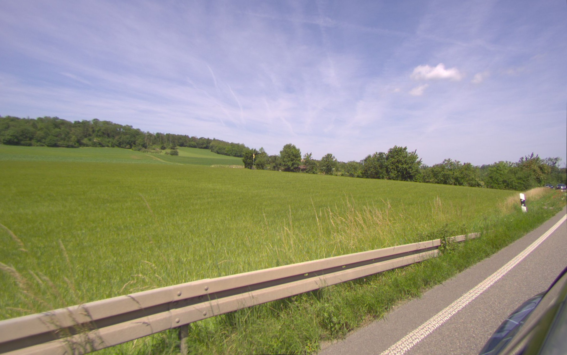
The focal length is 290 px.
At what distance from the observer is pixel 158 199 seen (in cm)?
2005

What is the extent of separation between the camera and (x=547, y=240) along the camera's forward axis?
276 inches

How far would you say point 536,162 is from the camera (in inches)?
2888

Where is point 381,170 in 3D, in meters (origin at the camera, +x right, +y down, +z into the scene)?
(26.89, -1.00, 77.58)

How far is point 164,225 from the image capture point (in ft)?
41.5

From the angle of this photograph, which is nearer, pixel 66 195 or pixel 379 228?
pixel 379 228

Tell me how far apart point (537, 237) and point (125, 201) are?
1962cm

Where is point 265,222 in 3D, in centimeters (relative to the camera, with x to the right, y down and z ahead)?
(-66, 220, 1385)

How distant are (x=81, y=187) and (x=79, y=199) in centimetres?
776

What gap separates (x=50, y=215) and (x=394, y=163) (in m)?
75.0

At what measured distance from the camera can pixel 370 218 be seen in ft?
52.5

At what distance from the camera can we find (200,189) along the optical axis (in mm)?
26899

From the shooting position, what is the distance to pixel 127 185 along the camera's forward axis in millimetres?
27296

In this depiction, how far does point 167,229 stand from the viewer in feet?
39.6

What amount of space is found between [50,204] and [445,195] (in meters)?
35.1

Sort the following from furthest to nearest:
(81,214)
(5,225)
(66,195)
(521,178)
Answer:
(521,178) > (66,195) > (81,214) > (5,225)

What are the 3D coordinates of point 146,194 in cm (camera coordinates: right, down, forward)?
(-1020, 152, 2235)

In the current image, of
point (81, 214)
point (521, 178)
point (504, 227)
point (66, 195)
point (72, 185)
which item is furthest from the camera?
point (521, 178)

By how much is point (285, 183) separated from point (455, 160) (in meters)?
54.9

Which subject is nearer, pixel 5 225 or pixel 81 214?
pixel 5 225

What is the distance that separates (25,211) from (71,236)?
24.3 ft

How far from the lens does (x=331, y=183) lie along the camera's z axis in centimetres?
4188
